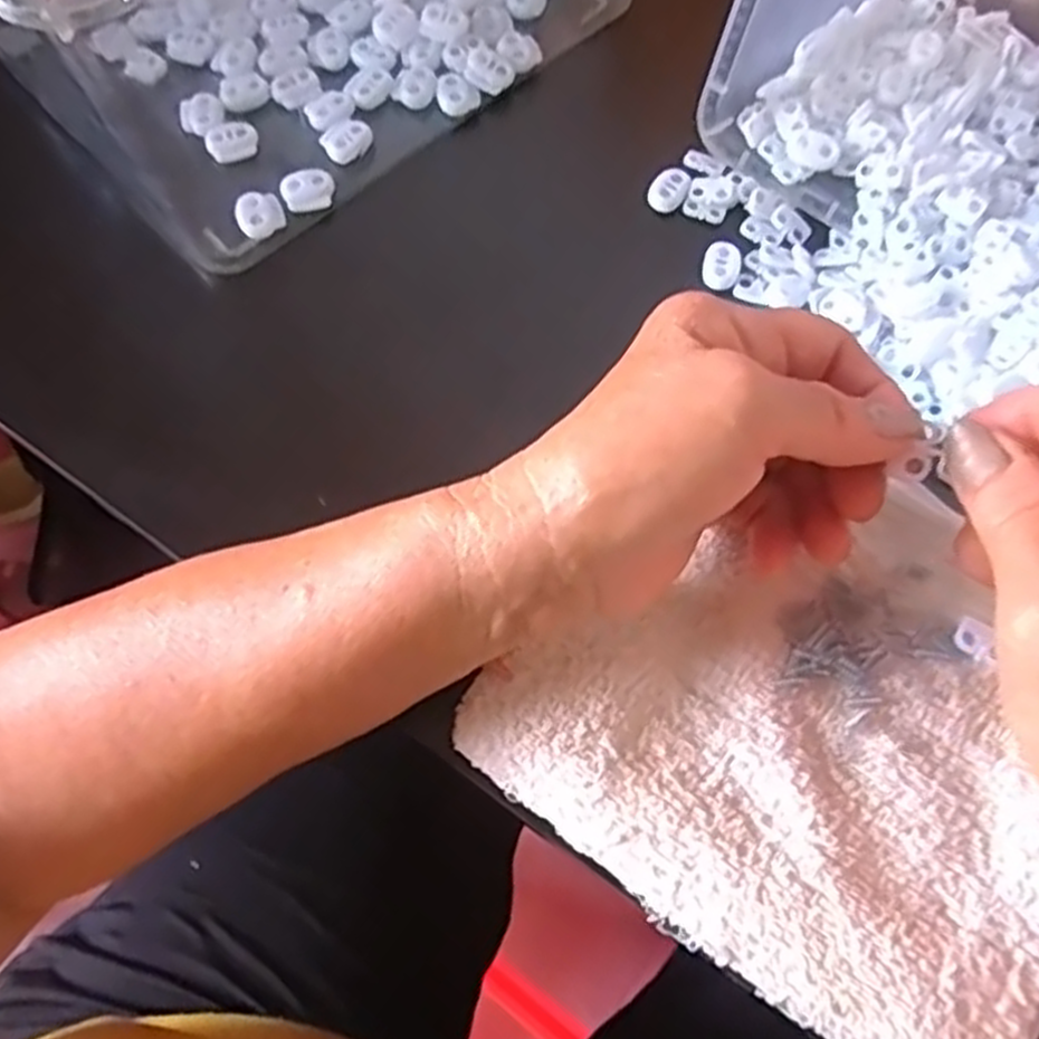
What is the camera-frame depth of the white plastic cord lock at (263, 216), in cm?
37.6
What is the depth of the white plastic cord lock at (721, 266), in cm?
37.2
